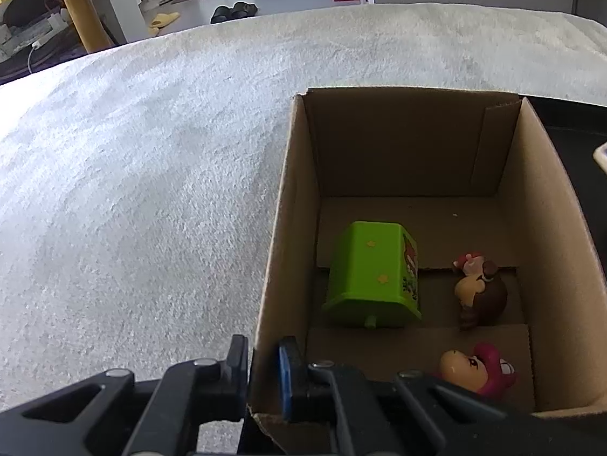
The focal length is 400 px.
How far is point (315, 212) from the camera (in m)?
0.253
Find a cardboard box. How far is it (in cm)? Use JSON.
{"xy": [468, 170], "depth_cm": 23.7}
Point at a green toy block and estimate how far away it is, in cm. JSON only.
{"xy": [372, 290], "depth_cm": 18.5}
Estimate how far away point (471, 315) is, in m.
0.191
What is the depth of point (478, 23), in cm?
47.1
